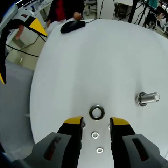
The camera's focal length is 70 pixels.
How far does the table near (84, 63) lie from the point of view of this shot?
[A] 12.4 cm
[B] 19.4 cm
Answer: [B]
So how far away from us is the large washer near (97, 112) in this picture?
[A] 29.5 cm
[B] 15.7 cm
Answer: [B]
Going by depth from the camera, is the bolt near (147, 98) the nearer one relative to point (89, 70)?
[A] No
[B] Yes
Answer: [B]
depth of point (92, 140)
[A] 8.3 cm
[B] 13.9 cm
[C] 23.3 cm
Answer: [B]
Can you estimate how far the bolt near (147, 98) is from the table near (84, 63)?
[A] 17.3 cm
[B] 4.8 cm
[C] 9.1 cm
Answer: [A]
